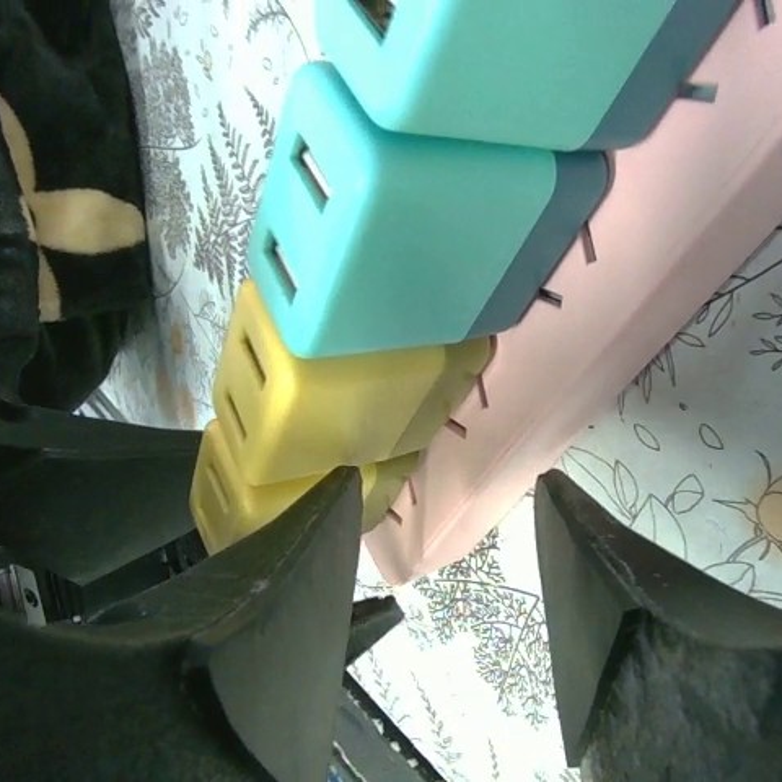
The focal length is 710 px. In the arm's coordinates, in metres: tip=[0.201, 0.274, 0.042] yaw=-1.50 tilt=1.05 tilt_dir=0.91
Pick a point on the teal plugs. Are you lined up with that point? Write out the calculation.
Teal plugs: at (406, 228)
Spot straight below the gripper: (479, 476)
Gap right in the picture ≈ 0.031 m, ignoring height (the point only appears left of the landing spot because of the viewpoint)
Gap up in the picture ≈ 0.054 m
Picture right, in the arm's axes = (cos(yaw), sin(yaw)) = (cos(-1.50), sin(-1.50)) = (0.071, -0.997)
Picture up, in the arm's axes = (-sin(yaw), cos(yaw)) = (0.997, 0.071)
Move = gap right * picture right + gap up * picture up = 0.031 * (0.071, -0.997) + 0.054 * (0.997, 0.071) = (0.056, -0.027) m
Goal = tip + move = (0.201, 0.274) + (0.056, -0.027) = (0.257, 0.247) m
Distance to move = sqrt(0.056^2 + (-0.027)^2) = 0.062 m
Lined up (within 0.02 m)? 0.062 >= 0.02, so no
